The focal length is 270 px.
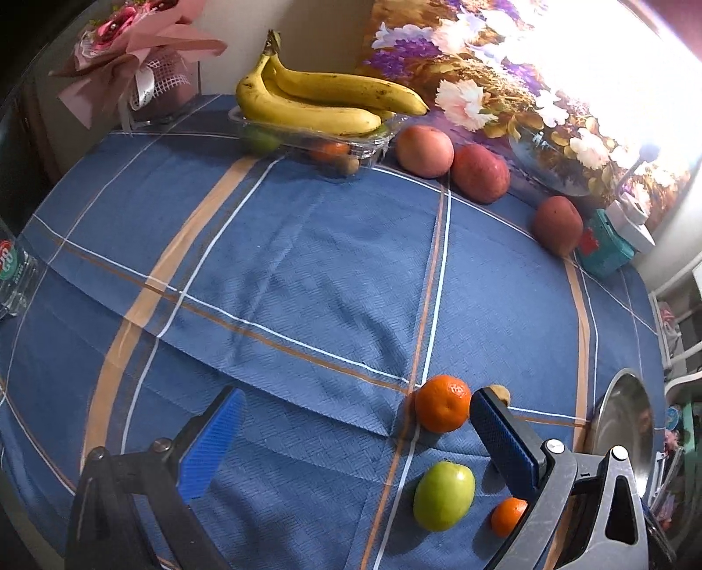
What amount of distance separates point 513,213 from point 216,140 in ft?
1.345

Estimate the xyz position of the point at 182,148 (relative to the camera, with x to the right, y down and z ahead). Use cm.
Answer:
(-22.8, -21.1, 25.5)

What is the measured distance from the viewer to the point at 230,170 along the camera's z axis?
245mm

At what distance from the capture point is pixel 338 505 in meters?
0.140

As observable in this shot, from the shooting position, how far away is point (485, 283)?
23.6 cm

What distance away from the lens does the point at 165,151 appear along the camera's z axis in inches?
9.86

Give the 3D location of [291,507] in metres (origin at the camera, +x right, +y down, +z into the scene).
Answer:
(-0.041, 0.127, 0.134)

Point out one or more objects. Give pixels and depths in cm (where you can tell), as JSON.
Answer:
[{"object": "green apple", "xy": [444, 489], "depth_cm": 12.7}, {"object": "teal box", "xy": [606, 250]}, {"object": "pink bouquet", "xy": [141, 57]}]

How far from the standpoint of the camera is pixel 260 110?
208 millimetres

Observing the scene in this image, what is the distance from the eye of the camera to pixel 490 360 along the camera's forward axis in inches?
8.00

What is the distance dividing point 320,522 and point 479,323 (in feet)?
0.652

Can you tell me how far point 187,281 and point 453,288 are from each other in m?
0.225

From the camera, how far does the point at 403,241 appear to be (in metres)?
0.238

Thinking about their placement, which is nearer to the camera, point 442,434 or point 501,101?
point 442,434

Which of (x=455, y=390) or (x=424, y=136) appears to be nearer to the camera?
(x=455, y=390)

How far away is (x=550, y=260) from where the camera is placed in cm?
27.7

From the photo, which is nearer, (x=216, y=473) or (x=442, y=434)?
(x=216, y=473)

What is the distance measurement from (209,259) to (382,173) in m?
0.205
